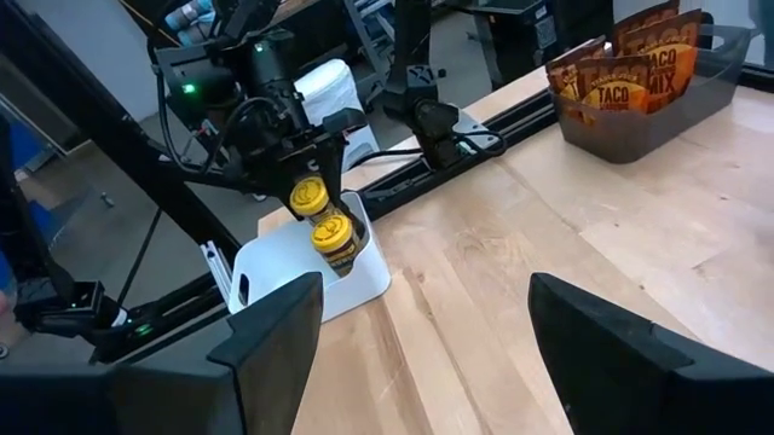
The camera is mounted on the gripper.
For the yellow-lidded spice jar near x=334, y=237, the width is 58 millimeters.
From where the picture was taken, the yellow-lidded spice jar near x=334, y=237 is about 445 millimeters away.
